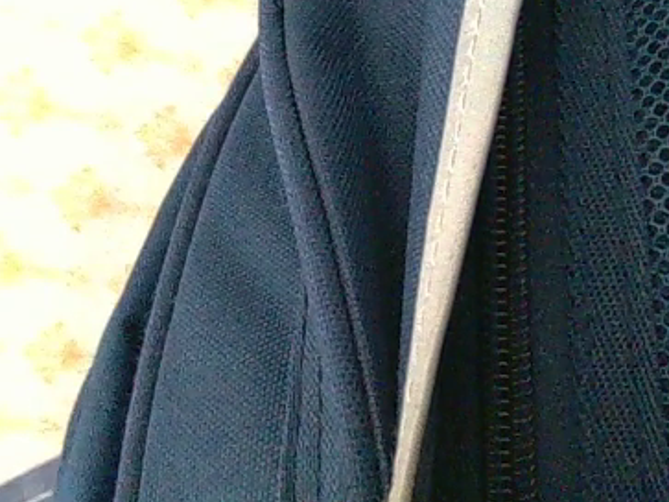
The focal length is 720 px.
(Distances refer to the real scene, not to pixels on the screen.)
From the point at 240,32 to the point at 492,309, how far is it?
63.2 centimetres

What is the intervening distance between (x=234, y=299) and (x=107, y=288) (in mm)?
579

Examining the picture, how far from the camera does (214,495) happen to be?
13.1 cm

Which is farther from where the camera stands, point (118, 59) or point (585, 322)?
point (118, 59)

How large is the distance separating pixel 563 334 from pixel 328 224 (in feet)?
0.142

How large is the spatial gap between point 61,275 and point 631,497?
0.635 m

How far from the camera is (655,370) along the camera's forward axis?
0.108 meters

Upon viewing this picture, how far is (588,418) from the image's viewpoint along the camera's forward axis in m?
0.109

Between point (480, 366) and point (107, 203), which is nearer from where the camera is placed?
point (480, 366)

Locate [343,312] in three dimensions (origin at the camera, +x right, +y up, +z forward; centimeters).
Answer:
(0.1, -0.8, 9.5)

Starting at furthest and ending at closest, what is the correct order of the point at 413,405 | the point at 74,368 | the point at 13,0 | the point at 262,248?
1. the point at 74,368
2. the point at 13,0
3. the point at 262,248
4. the point at 413,405

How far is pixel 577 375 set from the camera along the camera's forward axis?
11.2 cm

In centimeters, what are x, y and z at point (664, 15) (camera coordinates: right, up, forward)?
(5.8, 4.2, 12.4)

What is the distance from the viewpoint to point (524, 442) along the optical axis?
0.109 m

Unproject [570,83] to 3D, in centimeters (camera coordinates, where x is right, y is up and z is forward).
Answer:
(4.2, 3.0, 12.7)

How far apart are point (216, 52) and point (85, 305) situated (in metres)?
0.265

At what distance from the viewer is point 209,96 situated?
0.697 metres

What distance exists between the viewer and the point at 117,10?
656 mm

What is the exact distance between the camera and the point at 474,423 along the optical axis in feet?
0.364

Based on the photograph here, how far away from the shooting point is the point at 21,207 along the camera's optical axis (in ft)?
2.133

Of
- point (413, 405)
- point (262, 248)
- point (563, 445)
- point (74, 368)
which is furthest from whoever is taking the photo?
point (74, 368)

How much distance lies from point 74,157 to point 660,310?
2.049ft

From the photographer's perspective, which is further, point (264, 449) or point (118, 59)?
point (118, 59)
